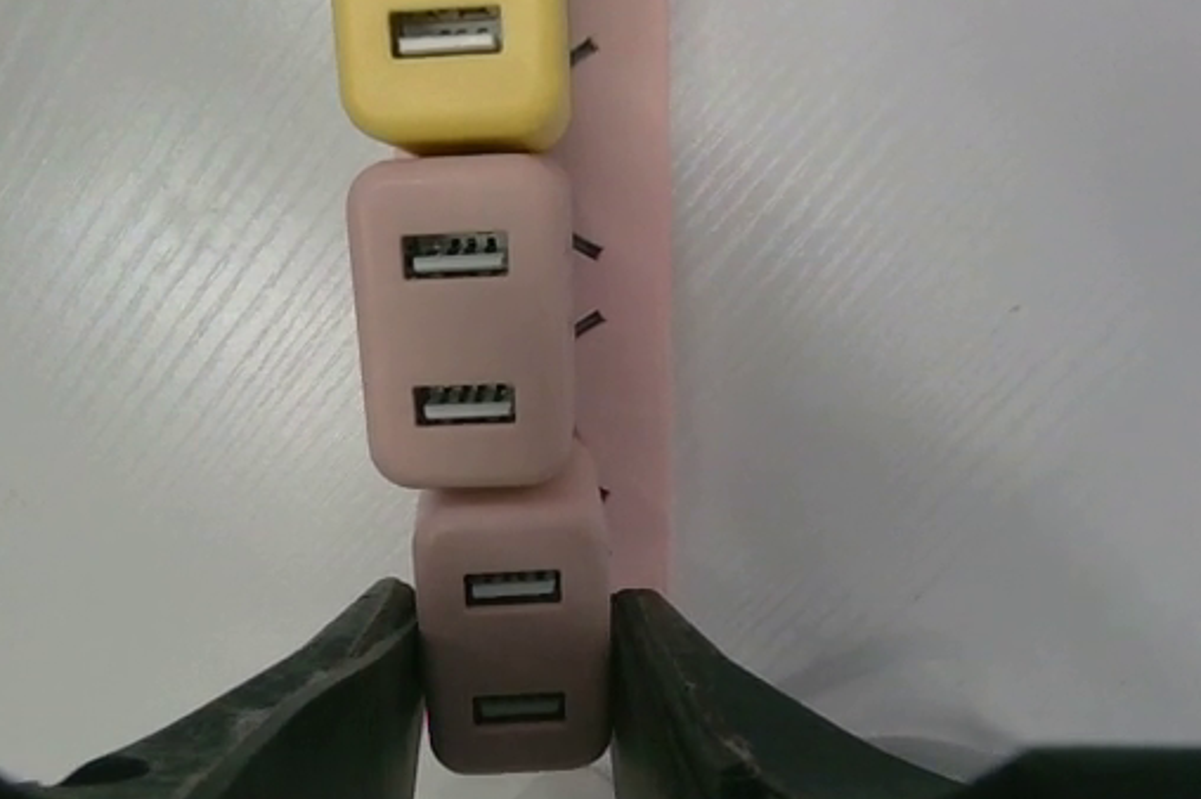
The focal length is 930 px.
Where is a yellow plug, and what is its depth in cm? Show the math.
Pixel: (452, 50)
Endpoints: (336, 37), (566, 37)
Apparent size = 566 − 336 = 230 px
True size ≈ 2.6 cm
Distance from the camera = focal length × true size / apparent size = 930 × 2.6 / 230 = 10.5 cm
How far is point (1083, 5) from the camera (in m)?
0.162
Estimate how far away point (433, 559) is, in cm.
12.2
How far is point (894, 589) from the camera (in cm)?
19.8
